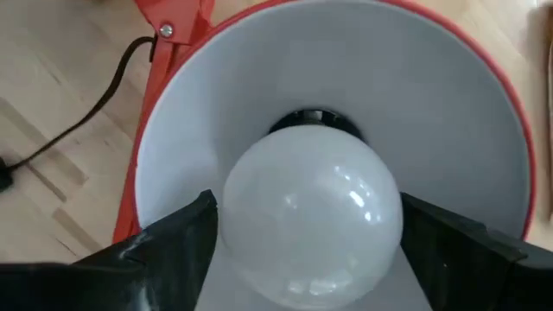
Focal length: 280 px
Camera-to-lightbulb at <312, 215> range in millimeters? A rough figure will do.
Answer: 82mm.
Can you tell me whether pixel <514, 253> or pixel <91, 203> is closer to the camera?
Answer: Pixel <514, 253>.
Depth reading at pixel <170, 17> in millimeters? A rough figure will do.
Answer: 144mm.
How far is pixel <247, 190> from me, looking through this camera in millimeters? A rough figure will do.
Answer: 87mm.
